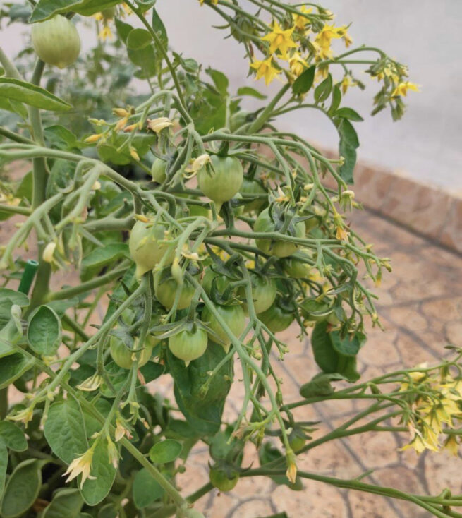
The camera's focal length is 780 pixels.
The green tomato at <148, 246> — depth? It's about 39 cm away.
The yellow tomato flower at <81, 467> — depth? It's about 42 cm away.
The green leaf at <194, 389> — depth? It's about 48 cm away.
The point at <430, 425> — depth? It's about 50 cm away.
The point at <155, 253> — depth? It's about 39 cm away.
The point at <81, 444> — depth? It's about 44 cm away.
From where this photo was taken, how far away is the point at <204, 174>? I'd say 43 cm.
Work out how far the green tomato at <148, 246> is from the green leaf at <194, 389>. The distance is about 12 cm.
